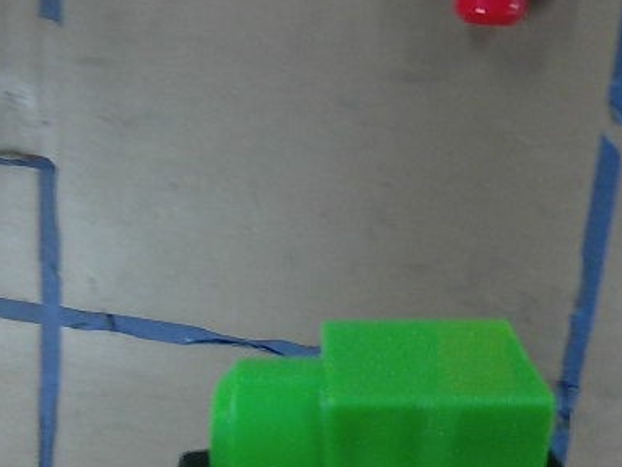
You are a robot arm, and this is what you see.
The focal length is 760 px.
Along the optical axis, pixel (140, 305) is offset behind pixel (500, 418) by 23 cm.
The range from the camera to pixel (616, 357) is 33 cm.
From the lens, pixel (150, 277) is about 35 cm away.
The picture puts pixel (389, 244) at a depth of 33 cm.
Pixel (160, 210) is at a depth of 34 cm.
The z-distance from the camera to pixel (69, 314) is 36 cm.
